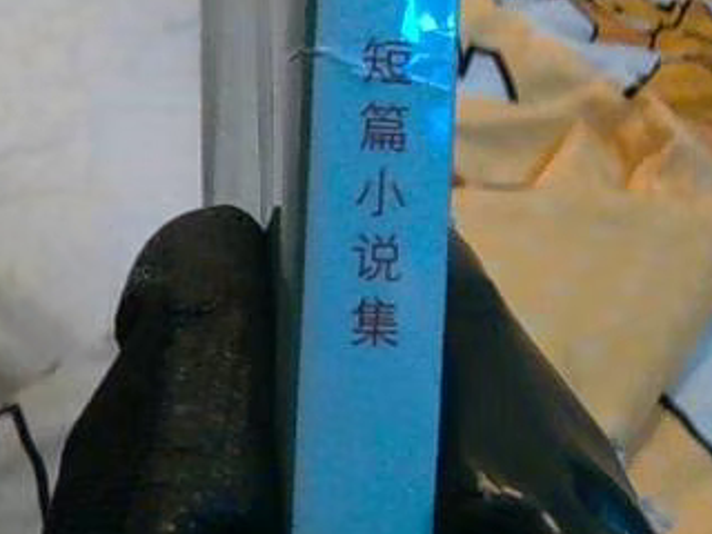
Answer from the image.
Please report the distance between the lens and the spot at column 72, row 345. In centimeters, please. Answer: 41.1 centimeters
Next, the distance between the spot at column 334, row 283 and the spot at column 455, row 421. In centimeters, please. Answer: 1.4 centimeters
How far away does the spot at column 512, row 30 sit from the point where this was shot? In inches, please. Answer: 21.6 inches
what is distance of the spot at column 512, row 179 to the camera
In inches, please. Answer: 18.2 inches
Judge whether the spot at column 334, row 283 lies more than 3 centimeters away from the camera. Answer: yep
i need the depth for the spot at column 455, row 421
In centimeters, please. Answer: 6.6 centimeters
